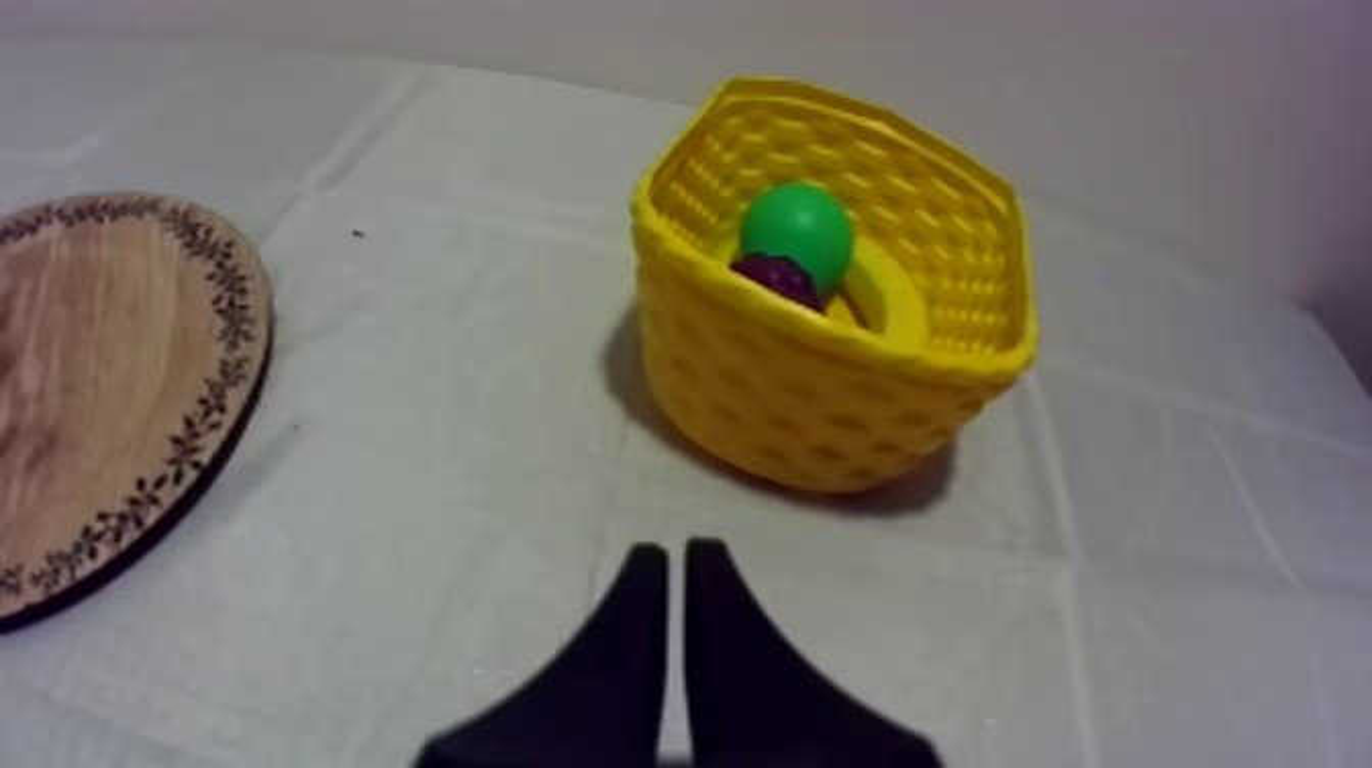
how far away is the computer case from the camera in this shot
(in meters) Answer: No computer case in view
Tell me if the yellow basket would slide into a 0.4 m opening without touching the sides. Write 1 for yes and 0 for no. Answer: 1
